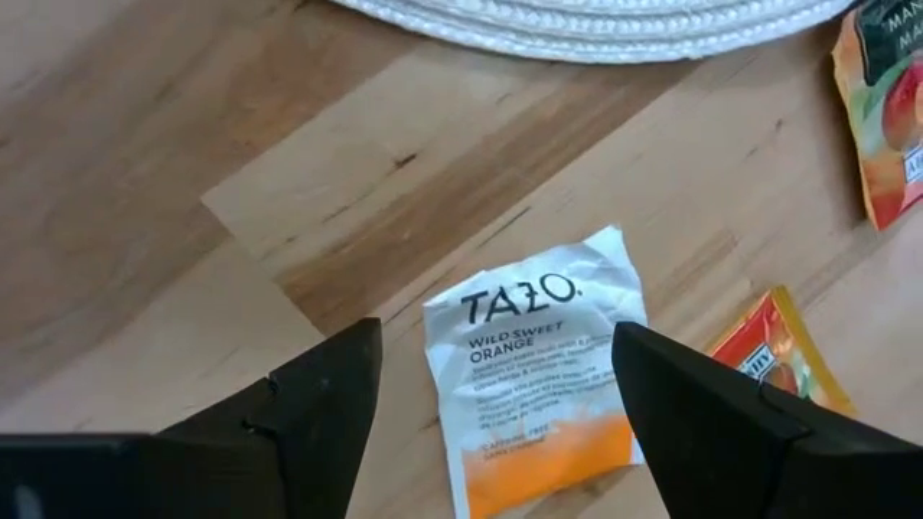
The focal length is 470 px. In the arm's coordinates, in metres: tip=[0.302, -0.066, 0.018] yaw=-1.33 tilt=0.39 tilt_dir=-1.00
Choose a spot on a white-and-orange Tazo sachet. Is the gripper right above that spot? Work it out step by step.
White-and-orange Tazo sachet: pixel (541, 379)
Spot straight below the gripper: (485, 325)
Gap right in the image ≈ 0.017 m
Gap up in the image ≈ -0.019 m
Image right, in the arm's axes = (cos(yaw), sin(yaw)) = (cos(-1.33), sin(-1.33)) = (0.238, -0.971)
Image up, in the arm's axes = (-sin(yaw), cos(yaw)) = (0.971, 0.238)
Move = gap right × image right + gap up × image up = 0.017 × (0.238, -0.971) + (-0.019) × (0.971, 0.238) = (-0.014, -0.021) m
Goal = tip + move = (0.302, -0.066) + (-0.014, -0.021) = (0.288, -0.087) m
Length of the move = √((-0.014)² + (-0.021)²) = 0.025 m
Lined up (within 0.02 m)? 0.025 ≥ 0.02, so no
